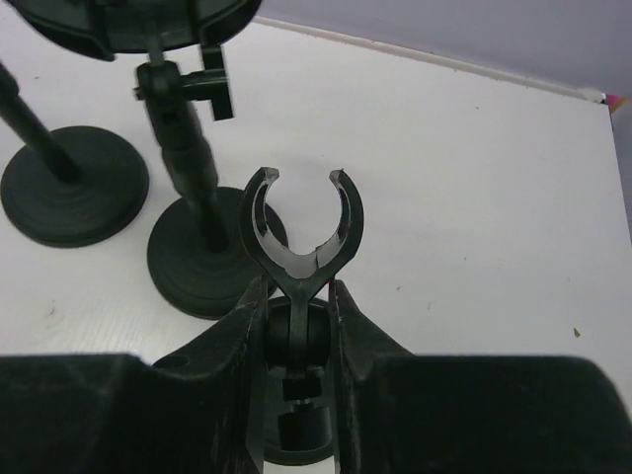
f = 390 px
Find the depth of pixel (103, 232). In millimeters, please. I'd say 304 mm.
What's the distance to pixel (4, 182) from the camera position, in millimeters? About 306 mm from the camera.
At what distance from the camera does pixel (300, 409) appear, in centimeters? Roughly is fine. 12 cm from the camera.
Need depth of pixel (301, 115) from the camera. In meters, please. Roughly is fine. 0.38 m.
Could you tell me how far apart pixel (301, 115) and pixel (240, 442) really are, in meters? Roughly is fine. Looks like 0.35 m.
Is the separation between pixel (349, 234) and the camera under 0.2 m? yes
